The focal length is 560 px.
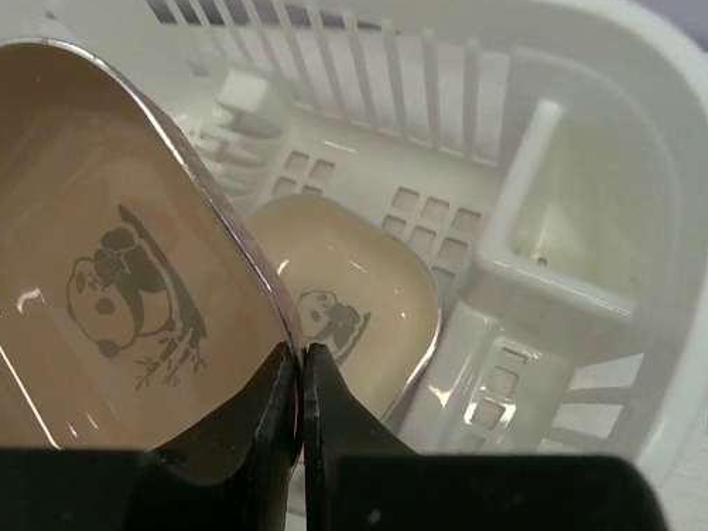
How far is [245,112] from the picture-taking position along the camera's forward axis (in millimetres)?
383

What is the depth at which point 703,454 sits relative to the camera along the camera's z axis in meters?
0.31

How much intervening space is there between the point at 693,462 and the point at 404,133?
256 millimetres

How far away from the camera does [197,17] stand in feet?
1.15

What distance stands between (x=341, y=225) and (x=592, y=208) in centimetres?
13.8

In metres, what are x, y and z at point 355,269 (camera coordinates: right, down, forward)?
(0.000, 0.002, 0.337)

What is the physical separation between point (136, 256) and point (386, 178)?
0.24 metres

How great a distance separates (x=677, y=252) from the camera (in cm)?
21.4

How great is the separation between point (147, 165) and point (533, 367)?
0.836 ft

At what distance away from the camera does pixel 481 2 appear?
0.24 meters

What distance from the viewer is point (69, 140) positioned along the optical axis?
0.18m

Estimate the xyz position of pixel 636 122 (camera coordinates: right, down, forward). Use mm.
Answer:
(117, -59, 238)

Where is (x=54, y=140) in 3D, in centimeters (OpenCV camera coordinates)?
(-9.8, -4.1, 17.6)

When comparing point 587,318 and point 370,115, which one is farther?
point 370,115

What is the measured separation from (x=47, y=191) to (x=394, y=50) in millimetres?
186

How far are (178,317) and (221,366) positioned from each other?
2.2 cm

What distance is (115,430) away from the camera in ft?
0.61

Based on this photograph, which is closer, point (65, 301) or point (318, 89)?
point (65, 301)

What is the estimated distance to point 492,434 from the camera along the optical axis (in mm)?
330

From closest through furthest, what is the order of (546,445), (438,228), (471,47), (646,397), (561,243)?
(646,397), (471,47), (546,445), (561,243), (438,228)

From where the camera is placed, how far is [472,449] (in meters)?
0.33

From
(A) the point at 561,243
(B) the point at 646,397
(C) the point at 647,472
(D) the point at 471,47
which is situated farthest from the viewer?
(A) the point at 561,243

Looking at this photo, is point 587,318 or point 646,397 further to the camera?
point 587,318
